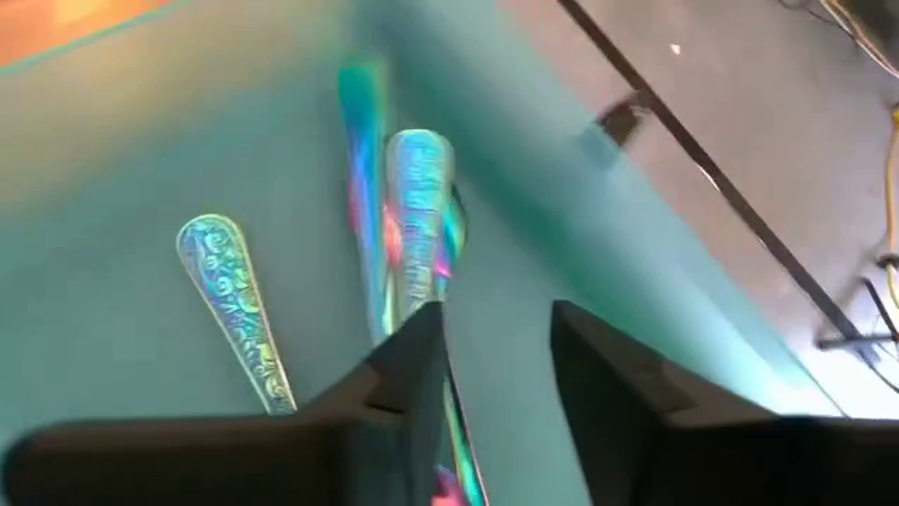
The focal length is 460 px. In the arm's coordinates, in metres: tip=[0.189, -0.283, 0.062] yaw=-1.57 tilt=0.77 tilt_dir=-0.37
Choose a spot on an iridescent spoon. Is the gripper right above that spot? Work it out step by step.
Iridescent spoon: at (211, 243)
Spot straight below the gripper: (417, 359)
Error right in the image ~ -0.074 m
Error up in the image ~ 0.033 m
Image right, in the arm's axes = (cos(yaw), sin(yaw)) = (cos(-1.57), sin(-1.57)) = (0.001, -1.000)
Image up, in the arm's axes = (-sin(yaw), cos(yaw)) = (1.000, 0.001)
Move = error right * image right + error up * image up = -0.074 * (0.001, -1.000) + 0.033 * (1.000, 0.001) = (0.033, 0.074) m
Target = tip + move = (0.189, -0.283) + (0.033, 0.074) = (0.222, -0.209) m
Distance to move = sqrt(0.033**2 + 0.074**2) = 0.081 m
Lined up (within 0.02 m)? 0.081 >= 0.02, so no
